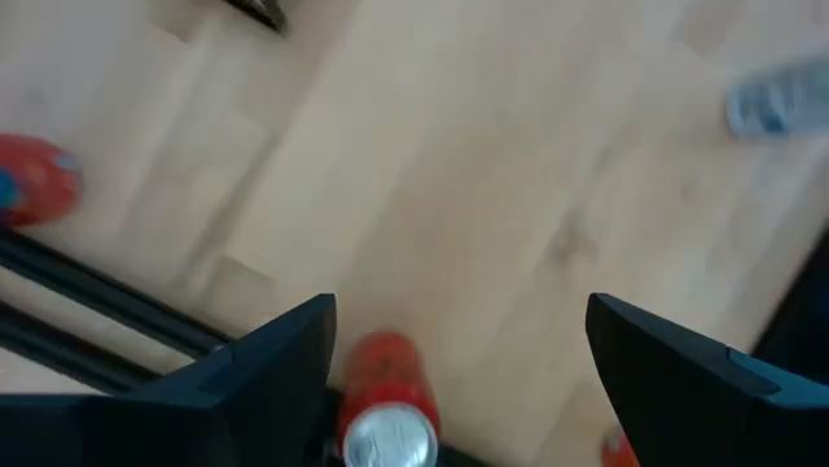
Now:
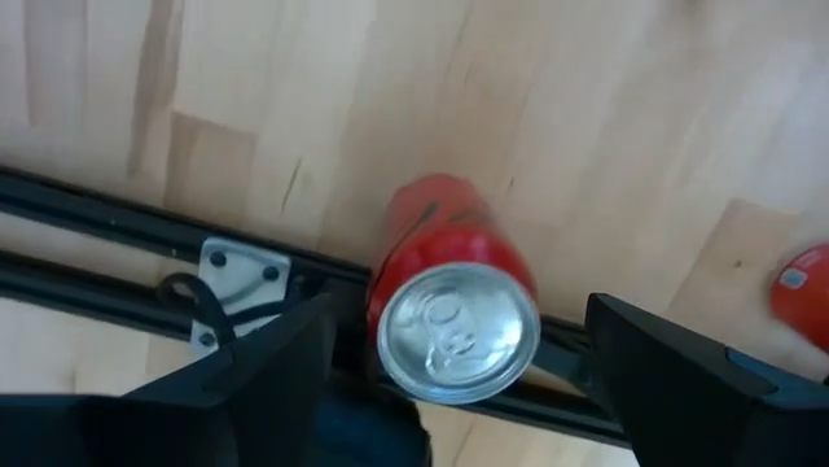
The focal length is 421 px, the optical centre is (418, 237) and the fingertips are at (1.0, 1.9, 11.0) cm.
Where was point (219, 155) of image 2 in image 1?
[245, 288]
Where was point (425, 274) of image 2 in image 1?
[378, 409]
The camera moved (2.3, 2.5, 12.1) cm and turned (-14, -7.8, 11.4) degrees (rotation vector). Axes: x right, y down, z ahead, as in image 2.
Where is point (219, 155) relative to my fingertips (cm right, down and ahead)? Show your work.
Match in image 1: (245, 288)
Lens distortion: small
Without the rotation = (245, 288) rotated by (14, 7.8, -11.4) degrees = (312, 211)
Parallax in x = 312 − 219 = 93 px
Pixels from centre = 312 − 418 = -106 px
Depth = (focal length × move right − pixels from centre × move ahead) ÷ parallax = (421 × 2.3 − (-106) × 12.1) ÷ 93 = (968.3 − (-1282.6)) ÷ 93 = 2250.9 ÷ 93 = 24.2 cm
Right of the camera = (x − centre x) × depth ÷ focal length = (219 − 418) × 24.2 ÷ 421 = -11.4 cm
Down from the camera = (y − centre y) × depth ÷ focal length = (155 − 237) × 24.2 ÷ 421 = -4.7 cm
From the fingertips = (right, down, depth) − fingertips = (-11.4, -4.7, 24.2) − (1.0, 1.9, 11.0) = (-12.4, -6.6, 13.2) cm
Would the fingertips close on that exact spot? no
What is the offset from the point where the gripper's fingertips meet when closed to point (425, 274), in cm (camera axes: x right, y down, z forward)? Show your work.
Match in image 1: (378, 409)
Lens distortion: small
Without the rotation = (378, 409) rotated by (14, 7.8, -11.4) degrees = (459, 297)
Parallax in x = 459 − 425 = 34 px
Pixels from centre = 459 − 418 = 41 px
Depth = (focal length × move right − pixels from centre × move ahead) ÷ parallax = (421 × 2.3 − 41 × 12.1) ÷ 34 = (968.3 − 496.1) ÷ 34 = 472.2 ÷ 34 = 13.9 cm
Right of the camera = (x − centre x) × depth ÷ focal length = (425 − 418) × 13.9 ÷ 421 = 0.2 cm
Down from the camera = (y − centre y) × depth ÷ focal length = (274 − 237) × 13.9 ÷ 421 = 1.2 cm
From the fingertips = (right, down, depth) − fingertips = (0.2, 1.2, 13.9) − (1.0, 1.9, 11.0) = (-0.8, -0.7, 2.9) cm
Would the fingertips close on that exact spot? no
